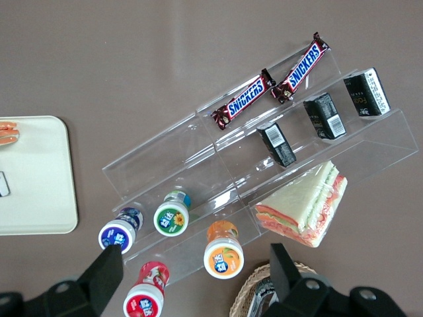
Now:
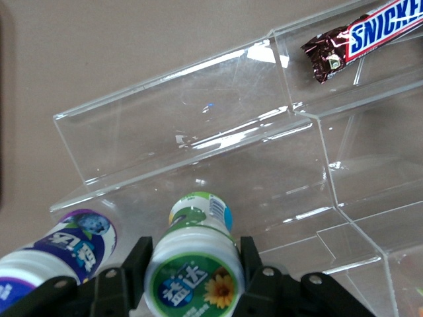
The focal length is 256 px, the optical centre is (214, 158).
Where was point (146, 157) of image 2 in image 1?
[150, 180]
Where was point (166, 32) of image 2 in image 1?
[148, 117]
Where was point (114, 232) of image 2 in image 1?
[142, 215]
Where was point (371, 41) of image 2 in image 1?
[238, 109]
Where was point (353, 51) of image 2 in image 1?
[231, 114]
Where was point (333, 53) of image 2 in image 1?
[224, 116]
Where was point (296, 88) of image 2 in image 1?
[217, 131]
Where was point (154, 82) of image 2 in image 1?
[147, 142]
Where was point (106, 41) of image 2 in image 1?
[120, 127]
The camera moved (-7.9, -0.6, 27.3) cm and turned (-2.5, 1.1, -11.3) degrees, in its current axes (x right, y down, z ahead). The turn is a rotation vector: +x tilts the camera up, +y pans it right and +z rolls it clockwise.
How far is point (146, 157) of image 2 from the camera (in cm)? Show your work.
Same point in image 1: (150, 180)
Lens distortion: small
Without the rotation = (150, 180) rotated by (2.5, -1.1, 11.3) degrees = (143, 155)
Disparity in x = 143 - 146 = -3 px, too small to triangulate
Depth ≈ 29.5 cm
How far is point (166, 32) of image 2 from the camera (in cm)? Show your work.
Same point in image 1: (148, 117)
Lens distortion: small
Without the rotation = (148, 117) rotated by (2.5, -1.1, 11.3) degrees = (153, 92)
Disparity in y = 92 - 32 = 60 px
Pixels from centre = 92 - 158 = -66 px
Depth = (focal length · move down - pixels from centre · move ahead) / disparity = (256 · (-0.6) - (-66) · 27.3) / 60 = (-153.6 - (-1801.8)) / 60 = 1648.2 / 60 = 27.5 cm
